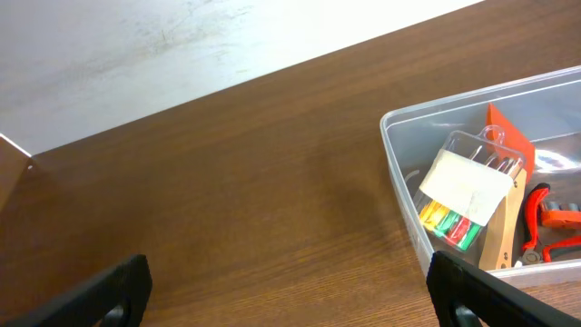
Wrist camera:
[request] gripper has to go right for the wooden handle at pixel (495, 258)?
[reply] yes
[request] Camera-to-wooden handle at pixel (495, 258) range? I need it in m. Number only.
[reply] 0.275
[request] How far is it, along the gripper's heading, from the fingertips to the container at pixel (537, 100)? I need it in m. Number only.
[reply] 0.247
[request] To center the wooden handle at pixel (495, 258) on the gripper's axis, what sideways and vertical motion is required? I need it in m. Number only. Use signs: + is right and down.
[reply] [0.193, 0.129]
